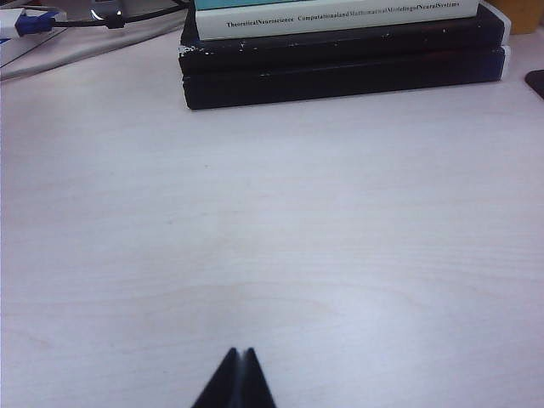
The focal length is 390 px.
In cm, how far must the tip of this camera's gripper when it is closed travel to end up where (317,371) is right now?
10.8

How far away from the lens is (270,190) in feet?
0.93

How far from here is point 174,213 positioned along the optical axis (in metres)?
0.27

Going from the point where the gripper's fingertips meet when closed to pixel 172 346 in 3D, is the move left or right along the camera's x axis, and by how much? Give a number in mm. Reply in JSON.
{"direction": "left", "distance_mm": 46}

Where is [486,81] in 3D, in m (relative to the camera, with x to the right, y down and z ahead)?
(0.197, -0.114, 0.365)

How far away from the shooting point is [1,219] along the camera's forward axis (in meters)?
0.28

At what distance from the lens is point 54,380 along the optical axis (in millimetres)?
195

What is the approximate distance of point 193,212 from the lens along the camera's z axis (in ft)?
0.89

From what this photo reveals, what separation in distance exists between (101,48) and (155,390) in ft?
1.41

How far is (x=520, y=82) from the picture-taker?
367 mm

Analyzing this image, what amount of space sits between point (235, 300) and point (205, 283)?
23 mm

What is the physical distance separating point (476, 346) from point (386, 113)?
0.21m

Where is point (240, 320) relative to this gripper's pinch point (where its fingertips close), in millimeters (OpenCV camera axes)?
(-11, 27, 116)

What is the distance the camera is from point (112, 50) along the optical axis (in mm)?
479

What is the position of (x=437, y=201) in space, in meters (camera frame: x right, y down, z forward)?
(0.110, -0.001, 0.265)

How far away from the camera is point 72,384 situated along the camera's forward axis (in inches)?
7.58

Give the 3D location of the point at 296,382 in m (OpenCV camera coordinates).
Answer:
(0.009, 0.086, 0.187)

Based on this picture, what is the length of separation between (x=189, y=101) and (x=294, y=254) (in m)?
0.20

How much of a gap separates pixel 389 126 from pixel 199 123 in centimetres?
16.8

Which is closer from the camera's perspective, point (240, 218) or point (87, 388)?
point (87, 388)

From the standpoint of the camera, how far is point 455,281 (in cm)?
22.1

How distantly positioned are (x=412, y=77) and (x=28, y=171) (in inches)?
13.53

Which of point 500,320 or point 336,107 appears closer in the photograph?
point 500,320

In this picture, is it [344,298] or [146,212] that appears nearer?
[344,298]

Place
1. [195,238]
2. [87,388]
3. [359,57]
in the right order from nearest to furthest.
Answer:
[87,388], [195,238], [359,57]

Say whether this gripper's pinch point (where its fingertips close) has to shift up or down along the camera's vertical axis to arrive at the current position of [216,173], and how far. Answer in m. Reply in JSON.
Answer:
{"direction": "up", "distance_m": 0.060}

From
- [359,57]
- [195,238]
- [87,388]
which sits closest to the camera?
[87,388]
